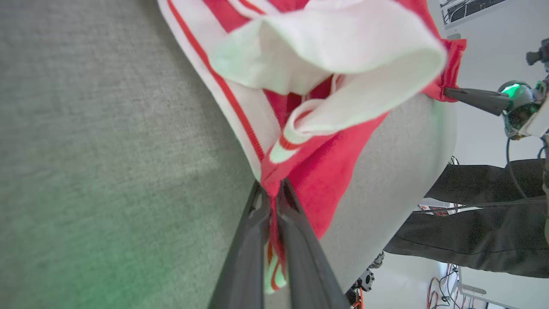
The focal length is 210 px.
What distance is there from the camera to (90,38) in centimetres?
8.5

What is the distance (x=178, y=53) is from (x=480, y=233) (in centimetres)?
87.0

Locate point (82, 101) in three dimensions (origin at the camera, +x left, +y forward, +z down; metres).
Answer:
(0.077, 0.084, -0.018)

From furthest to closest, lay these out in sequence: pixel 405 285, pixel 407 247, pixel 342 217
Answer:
pixel 405 285 > pixel 407 247 > pixel 342 217

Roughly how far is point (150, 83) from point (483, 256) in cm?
90.9

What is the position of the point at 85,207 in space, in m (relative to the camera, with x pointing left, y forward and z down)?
(0.076, 0.084, 0.025)

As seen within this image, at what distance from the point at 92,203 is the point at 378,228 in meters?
0.243

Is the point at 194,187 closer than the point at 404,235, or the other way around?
the point at 194,187

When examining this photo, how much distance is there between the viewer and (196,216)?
0.351 feet

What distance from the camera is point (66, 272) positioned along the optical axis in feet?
0.263

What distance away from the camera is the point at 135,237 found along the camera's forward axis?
3.67 inches

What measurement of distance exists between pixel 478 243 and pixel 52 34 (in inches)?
36.03

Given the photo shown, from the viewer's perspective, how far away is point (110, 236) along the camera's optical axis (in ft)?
0.289

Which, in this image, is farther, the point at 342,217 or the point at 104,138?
the point at 342,217

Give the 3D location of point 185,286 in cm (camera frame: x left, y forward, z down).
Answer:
(4.5, 10.6, 7.2)

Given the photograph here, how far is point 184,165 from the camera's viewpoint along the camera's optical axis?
0.104m

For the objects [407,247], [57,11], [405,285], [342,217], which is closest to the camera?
[57,11]

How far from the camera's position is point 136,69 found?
94 mm

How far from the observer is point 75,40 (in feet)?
0.272

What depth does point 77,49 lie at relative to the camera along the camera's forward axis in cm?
8.3

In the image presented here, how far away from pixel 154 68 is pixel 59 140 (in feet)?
0.157

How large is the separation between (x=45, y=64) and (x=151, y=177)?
59 millimetres

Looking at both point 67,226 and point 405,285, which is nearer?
point 67,226
